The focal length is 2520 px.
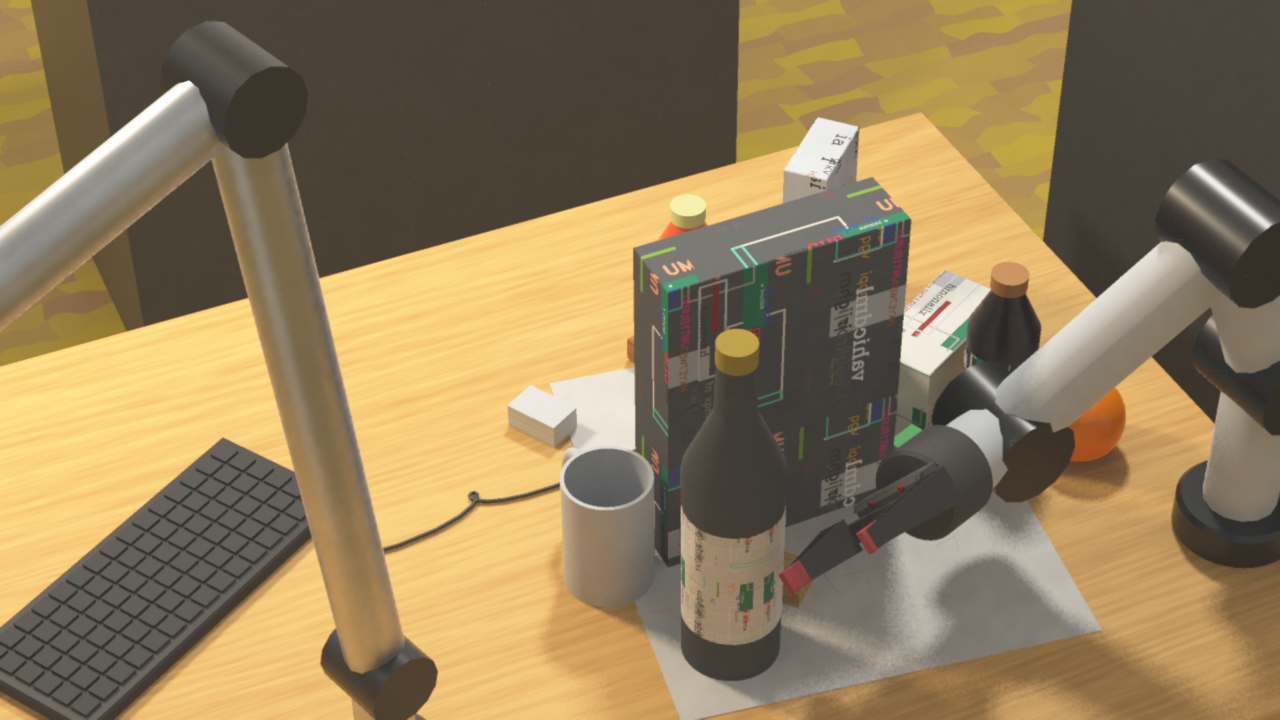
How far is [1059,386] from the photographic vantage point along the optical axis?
6.107ft

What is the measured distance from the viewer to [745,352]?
1.725 m

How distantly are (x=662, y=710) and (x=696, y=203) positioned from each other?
0.456m

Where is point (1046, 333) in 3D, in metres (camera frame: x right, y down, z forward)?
(0.356, -0.023, 2.208)

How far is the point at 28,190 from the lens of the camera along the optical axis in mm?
3848

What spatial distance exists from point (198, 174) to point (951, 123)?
49.90 inches

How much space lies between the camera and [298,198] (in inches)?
57.32

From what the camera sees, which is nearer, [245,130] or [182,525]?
[245,130]

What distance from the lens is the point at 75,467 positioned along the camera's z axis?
2086 millimetres

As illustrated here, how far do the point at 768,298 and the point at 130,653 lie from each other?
0.550 meters

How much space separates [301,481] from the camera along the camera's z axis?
160.2 cm

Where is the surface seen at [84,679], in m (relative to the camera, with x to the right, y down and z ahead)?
(-0.415, 0.239, 1.884)

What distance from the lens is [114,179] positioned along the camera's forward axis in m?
1.359

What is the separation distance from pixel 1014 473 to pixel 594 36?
1656mm

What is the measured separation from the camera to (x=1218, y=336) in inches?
74.83

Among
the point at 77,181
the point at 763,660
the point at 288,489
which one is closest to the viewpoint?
the point at 77,181

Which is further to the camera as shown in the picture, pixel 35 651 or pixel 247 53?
pixel 35 651

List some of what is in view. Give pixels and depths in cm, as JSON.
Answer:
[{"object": "block", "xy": [542, 416], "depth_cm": 209.5}, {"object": "bottle", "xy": [733, 526], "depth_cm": 179.4}]
